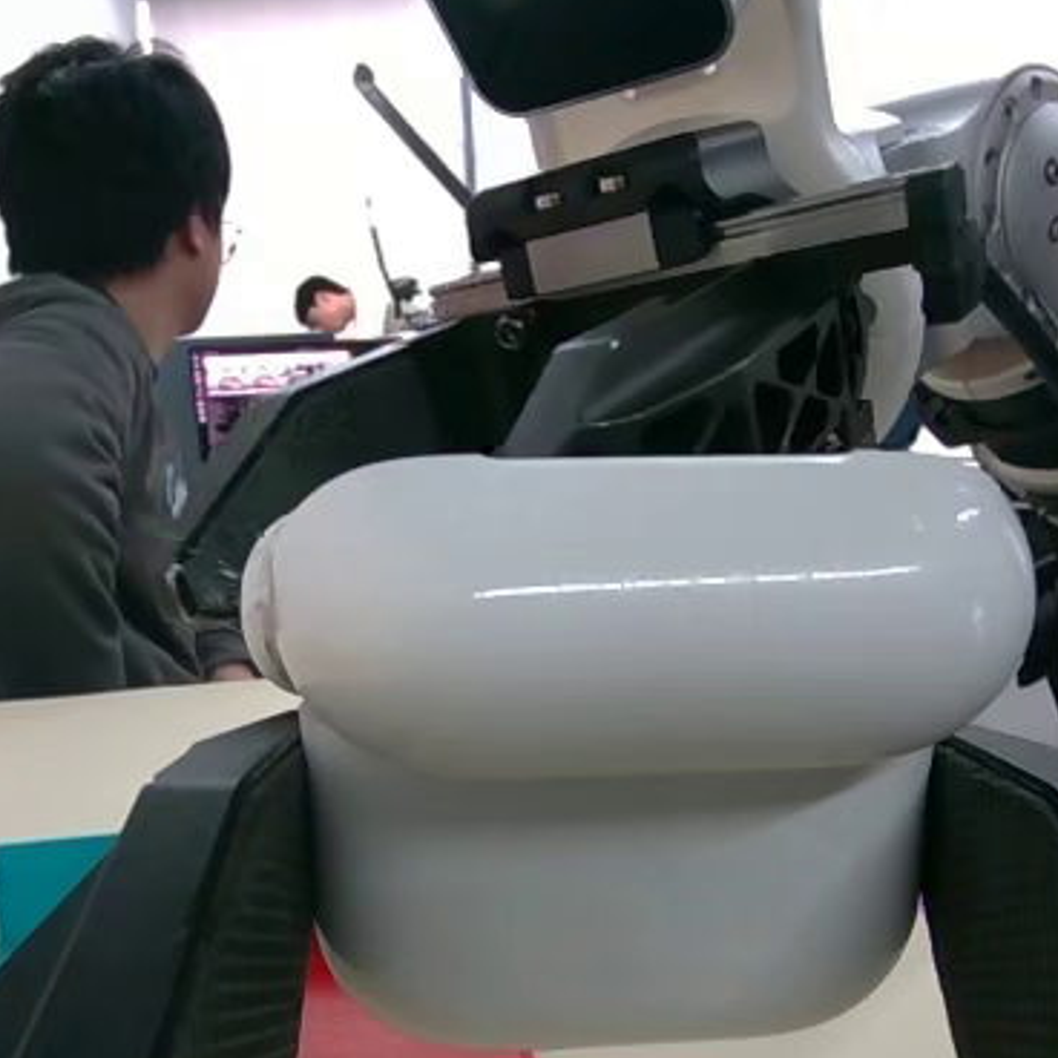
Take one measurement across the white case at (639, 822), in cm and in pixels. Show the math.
Physical size ≈ 4.7 cm
Opposite edges: (637, 459), (641, 1043)
Size in pixels = √((641 − 637)² + (1043 − 459)²) = 584 px
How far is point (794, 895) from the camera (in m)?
0.087
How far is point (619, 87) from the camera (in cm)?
15.3
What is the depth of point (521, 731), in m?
0.077
